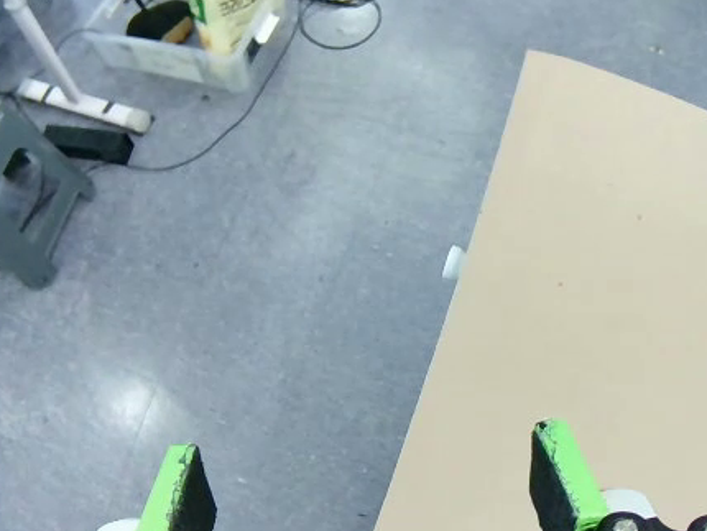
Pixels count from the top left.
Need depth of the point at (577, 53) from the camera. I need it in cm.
Roughly 169.4 cm from the viewpoint.
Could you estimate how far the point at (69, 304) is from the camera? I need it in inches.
About 59.9 in from the camera.
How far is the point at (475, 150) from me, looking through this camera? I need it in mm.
1582 mm or so.
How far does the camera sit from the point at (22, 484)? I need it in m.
Roughly 1.349 m.
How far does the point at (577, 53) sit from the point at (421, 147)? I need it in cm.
About 62.2 cm, straight-line.
